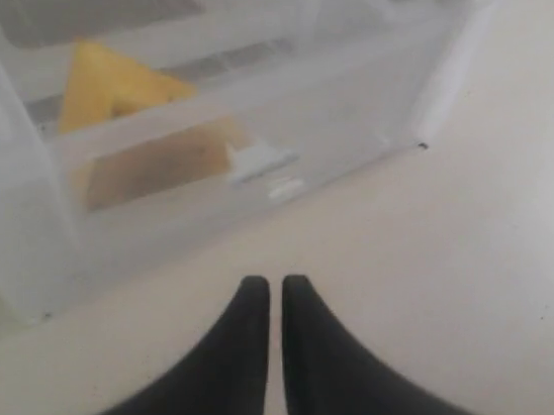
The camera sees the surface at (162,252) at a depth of thirty-four centimetres.
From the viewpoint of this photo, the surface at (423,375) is thirty-one centimetres away.
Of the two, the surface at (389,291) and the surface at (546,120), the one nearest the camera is the surface at (389,291).
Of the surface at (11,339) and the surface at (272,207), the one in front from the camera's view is the surface at (11,339).
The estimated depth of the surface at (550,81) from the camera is fifty-five centimetres.
